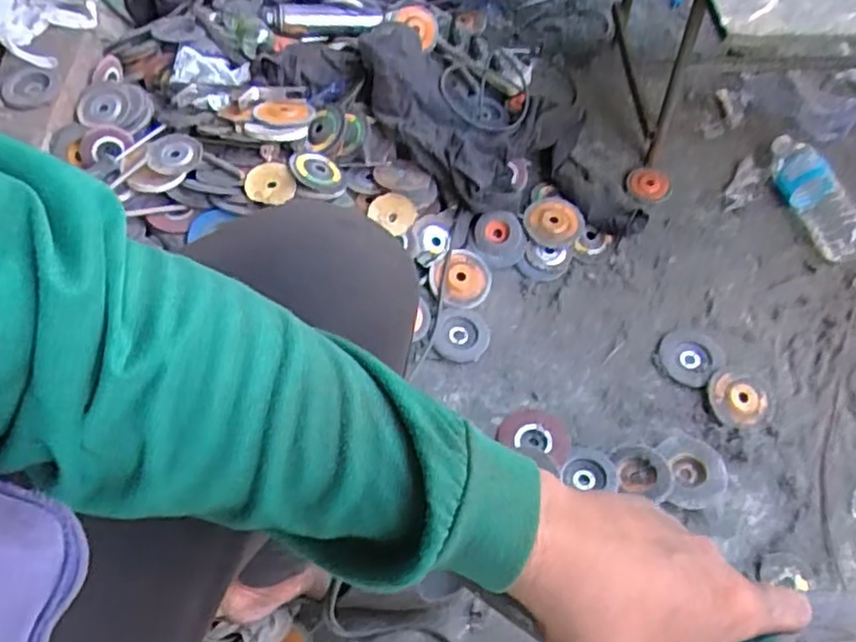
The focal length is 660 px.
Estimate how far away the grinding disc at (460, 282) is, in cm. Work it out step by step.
Endpoints: (428, 278), (492, 278)
Physical size ≈ 9.9 cm
Size in the image = 492 − 428 = 64 px
Depth = focal length × physical size / size in the image = 660 × 9.9 / 64 = 102.1 cm
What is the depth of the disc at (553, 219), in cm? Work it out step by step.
Endpoints: (522, 222), (584, 222)
Physical size ≈ 10.1 cm
Size in the image = 584 − 522 = 62 px
Depth = focal length × physical size / size in the image = 660 × 10.1 / 62 = 107.5 cm
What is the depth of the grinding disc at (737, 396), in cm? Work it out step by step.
Endpoints: (707, 399), (769, 399)
Physical size ≈ 8.7 cm
Size in the image = 769 − 707 = 62 px
Depth = focal length × physical size / size in the image = 660 × 8.7 / 62 = 92.6 cm
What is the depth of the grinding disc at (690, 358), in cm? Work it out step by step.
Endpoints: (656, 358), (724, 358)
Physical size ≈ 10.0 cm
Size in the image = 724 − 656 = 68 px
Depth = focal length × physical size / size in the image = 660 × 10.0 / 68 = 97.1 cm
